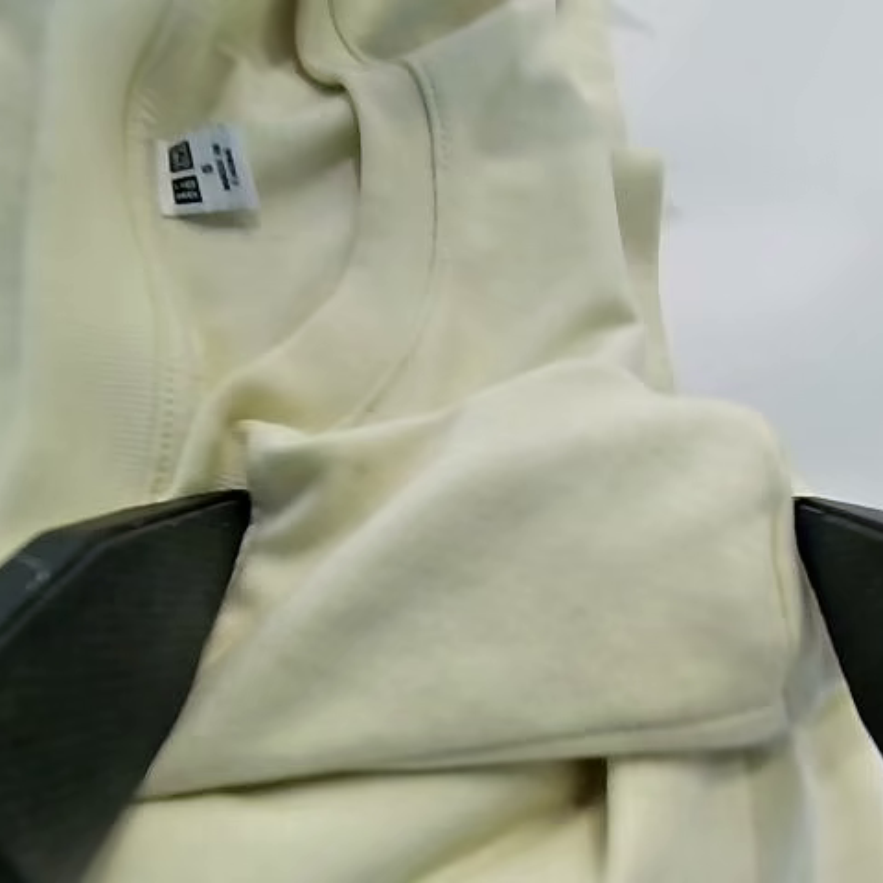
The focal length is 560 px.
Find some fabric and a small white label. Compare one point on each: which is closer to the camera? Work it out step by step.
Fabric: pixel (519, 648), depth ~ 7.9 cm
Small white label: pixel (205, 175), depth ~ 11.5 cm
Compare the depths: 7.9 < 11.5
Answer: fabric
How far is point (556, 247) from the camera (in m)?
0.126
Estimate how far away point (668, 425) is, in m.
0.089
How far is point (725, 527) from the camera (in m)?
0.085
